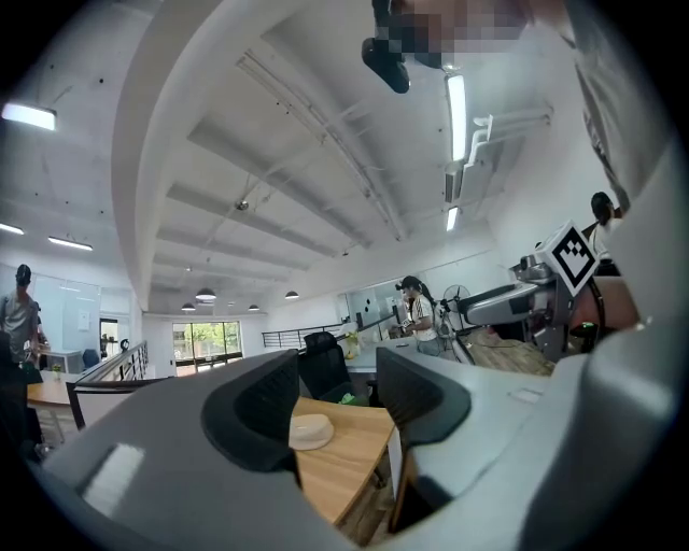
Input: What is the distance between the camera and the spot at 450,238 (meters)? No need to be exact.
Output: Approximately 4.6 metres
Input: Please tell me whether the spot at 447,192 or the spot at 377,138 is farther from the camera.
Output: The spot at 447,192
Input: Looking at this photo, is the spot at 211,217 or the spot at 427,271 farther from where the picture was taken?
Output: The spot at 427,271
